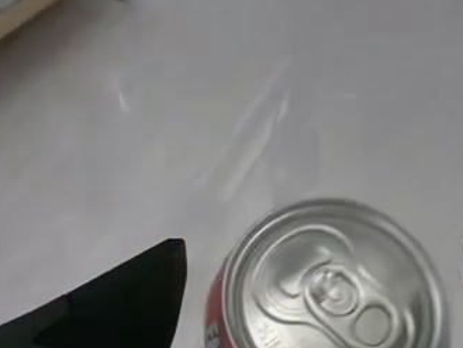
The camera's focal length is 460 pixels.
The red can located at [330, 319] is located 14 millimeters from the end effector's fingertips.
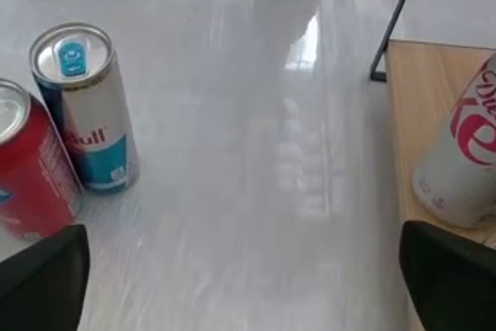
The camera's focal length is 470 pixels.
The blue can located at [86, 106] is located 206 millimeters from the end effector's fingertips.
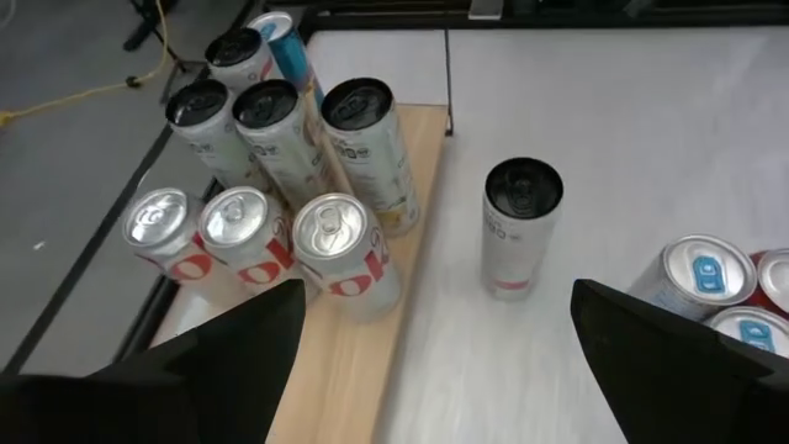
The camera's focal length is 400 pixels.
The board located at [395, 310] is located 263 millimeters from the end effector's fingertips.
